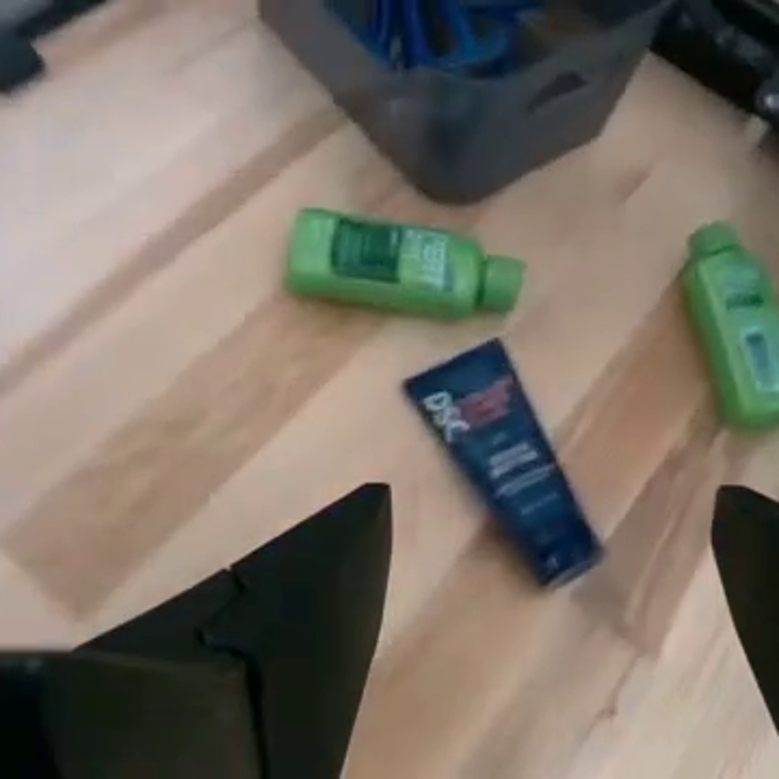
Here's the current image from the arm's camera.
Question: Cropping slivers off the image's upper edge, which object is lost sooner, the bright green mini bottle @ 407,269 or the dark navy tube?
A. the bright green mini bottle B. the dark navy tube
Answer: A.

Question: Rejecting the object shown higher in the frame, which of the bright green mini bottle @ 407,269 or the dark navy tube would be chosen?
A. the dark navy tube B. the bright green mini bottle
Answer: A.

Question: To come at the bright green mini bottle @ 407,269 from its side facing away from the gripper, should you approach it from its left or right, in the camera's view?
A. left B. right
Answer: A.

